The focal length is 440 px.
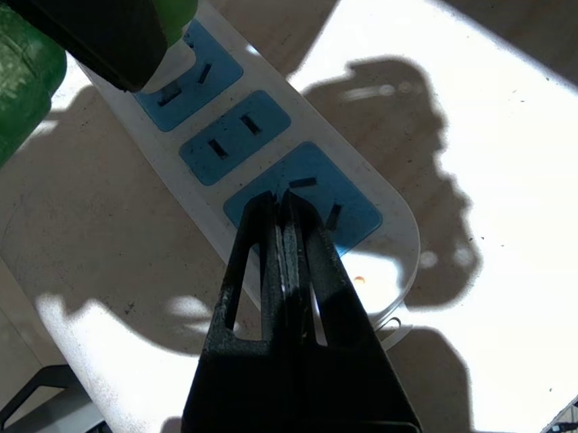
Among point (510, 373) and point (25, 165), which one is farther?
point (25, 165)

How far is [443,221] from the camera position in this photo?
122mm

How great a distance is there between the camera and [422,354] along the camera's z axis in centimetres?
11.5

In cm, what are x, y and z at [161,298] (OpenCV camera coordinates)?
(-3.8, 2.4, 12.4)

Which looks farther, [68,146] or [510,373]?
[68,146]

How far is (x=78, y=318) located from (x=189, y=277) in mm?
37

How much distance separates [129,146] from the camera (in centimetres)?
13.8

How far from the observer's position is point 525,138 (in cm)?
12.3

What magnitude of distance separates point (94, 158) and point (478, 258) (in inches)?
4.67

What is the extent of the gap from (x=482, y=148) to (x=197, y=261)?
0.086m

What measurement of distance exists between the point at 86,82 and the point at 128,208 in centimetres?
5.1

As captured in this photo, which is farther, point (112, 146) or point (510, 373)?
point (112, 146)

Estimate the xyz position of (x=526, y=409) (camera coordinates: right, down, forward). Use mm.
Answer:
(57, 47, 110)

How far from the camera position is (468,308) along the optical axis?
0.378 ft

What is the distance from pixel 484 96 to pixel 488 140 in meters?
0.013

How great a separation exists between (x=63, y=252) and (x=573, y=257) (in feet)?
0.469

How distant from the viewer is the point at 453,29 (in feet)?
0.432

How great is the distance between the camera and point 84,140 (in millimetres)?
138

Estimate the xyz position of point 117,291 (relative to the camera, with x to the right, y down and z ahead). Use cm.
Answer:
(-5.2, 2.3, 12.5)

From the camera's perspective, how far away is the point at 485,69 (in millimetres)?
128

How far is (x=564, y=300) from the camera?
114 millimetres
